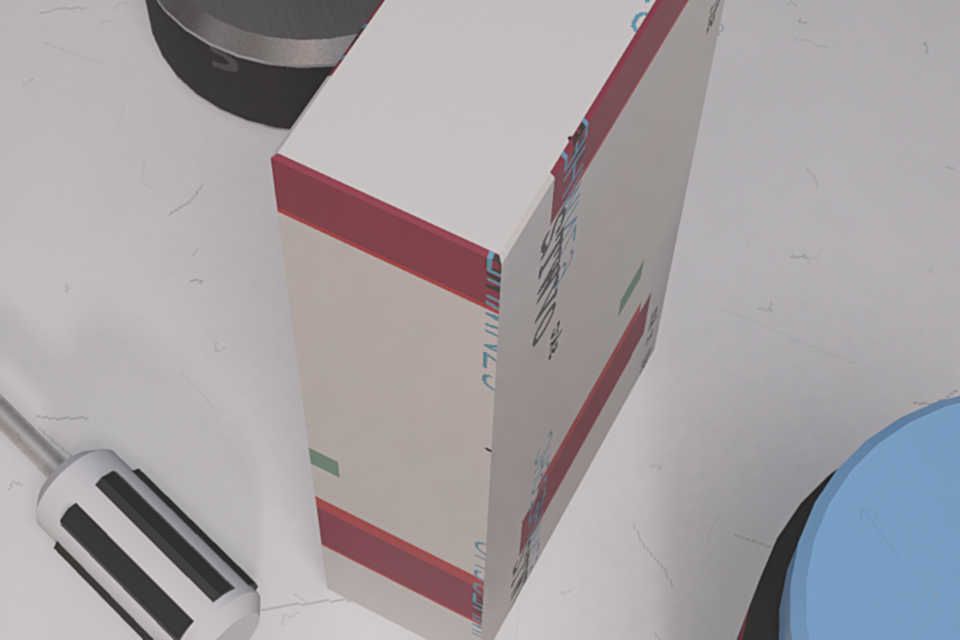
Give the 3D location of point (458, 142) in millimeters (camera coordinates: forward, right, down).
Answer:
(275, -3, -25)

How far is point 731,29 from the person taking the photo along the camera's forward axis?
492 mm

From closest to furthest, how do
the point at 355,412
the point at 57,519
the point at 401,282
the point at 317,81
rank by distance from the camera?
1. the point at 401,282
2. the point at 355,412
3. the point at 57,519
4. the point at 317,81

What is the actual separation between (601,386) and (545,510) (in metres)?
0.03

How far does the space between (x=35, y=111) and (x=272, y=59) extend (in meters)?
0.07

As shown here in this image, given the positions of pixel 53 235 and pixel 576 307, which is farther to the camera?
pixel 53 235

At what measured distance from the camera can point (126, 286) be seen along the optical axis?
17.78 inches

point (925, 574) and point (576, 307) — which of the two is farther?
point (576, 307)

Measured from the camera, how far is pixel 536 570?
0.42 m

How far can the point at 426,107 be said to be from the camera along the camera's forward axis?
0.910 feet

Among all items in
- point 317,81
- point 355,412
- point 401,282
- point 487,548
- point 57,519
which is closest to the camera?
point 401,282

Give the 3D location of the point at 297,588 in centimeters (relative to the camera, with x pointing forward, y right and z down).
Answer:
(41.6, -3.9, 5.7)

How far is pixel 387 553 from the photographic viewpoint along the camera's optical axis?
0.38 meters

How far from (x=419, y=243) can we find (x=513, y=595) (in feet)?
0.50

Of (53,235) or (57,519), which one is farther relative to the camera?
(53,235)

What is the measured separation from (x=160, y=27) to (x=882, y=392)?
0.623 feet

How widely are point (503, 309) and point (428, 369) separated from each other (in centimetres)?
2.9

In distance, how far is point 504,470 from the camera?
0.34 meters

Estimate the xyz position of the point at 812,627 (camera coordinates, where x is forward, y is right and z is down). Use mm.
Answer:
(284, 49, 45)

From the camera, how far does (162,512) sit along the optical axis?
0.40 meters

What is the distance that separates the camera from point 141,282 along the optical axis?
0.45 meters

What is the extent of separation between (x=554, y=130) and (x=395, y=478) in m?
0.09

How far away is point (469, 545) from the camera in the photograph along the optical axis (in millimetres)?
355
